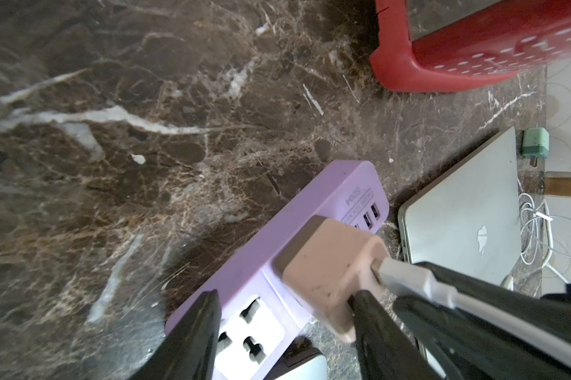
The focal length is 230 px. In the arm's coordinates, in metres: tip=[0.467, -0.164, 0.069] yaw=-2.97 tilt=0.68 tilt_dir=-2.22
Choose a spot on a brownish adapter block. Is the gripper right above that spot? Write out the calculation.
Brownish adapter block: at (327, 257)
Where the gripper would land: (252, 272)
Offset right in the image ≈ 0.023 m
Offset up in the image ≈ 0.012 m
Image right, in the arm's axes = (cos(yaw), sin(yaw)) = (cos(-2.97), sin(-2.97)) = (-0.985, -0.171)
Image up, in the arm's axes = (-sin(yaw), cos(yaw)) = (0.171, -0.985)
Move = offset right · image right + offset up · image up = 0.023 · (-0.985, -0.171) + 0.012 · (0.171, -0.985) = (-0.021, -0.016) m
New position = tip + move = (0.467, -0.164) + (-0.021, -0.016) = (0.446, -0.180) m
Distance to move = √((-0.021)² + (-0.016)²) = 0.026 m
Lined up (within 0.02 m)? 0.026 ≥ 0.02, so no
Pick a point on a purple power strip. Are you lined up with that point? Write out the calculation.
Purple power strip: at (343, 195)
Where the gripper would land: (252, 272)
Offset right in the image ≈ 0.064 m
Offset up in the image ≈ 0.034 m
Image right, in the arm's axes = (cos(yaw), sin(yaw)) = (cos(-2.97), sin(-2.97)) = (-0.985, -0.171)
Image up, in the arm's axes = (-sin(yaw), cos(yaw)) = (0.171, -0.985)
Move = offset right · image right + offset up · image up = 0.064 · (-0.985, -0.171) + 0.034 · (0.171, -0.985) = (-0.057, -0.044) m
New position = tip + move = (0.467, -0.164) + (-0.057, -0.044) = (0.410, -0.208) m
Distance to move = √((-0.057)² + (-0.044)²) = 0.072 m
Lined up (within 0.02 m)? 0.072 ≥ 0.02, so no
